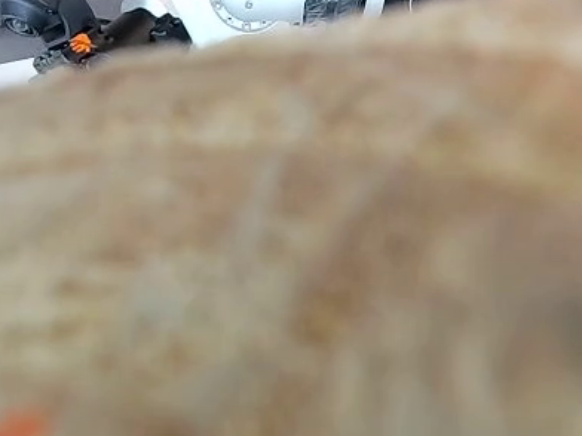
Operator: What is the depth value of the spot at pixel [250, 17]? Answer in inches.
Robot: 12.3
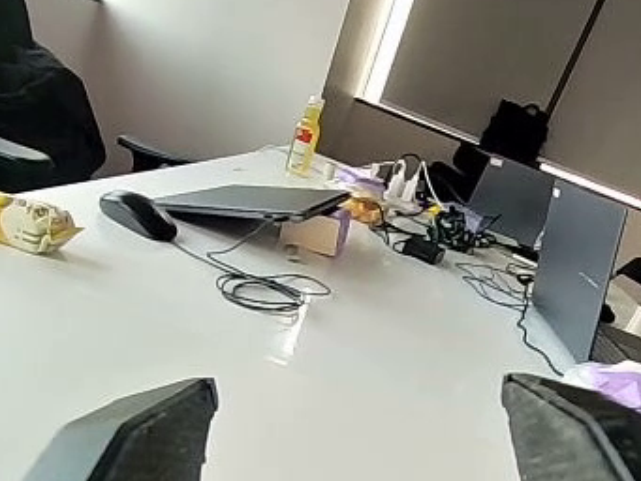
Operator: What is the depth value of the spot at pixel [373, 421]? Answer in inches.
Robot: 18.3
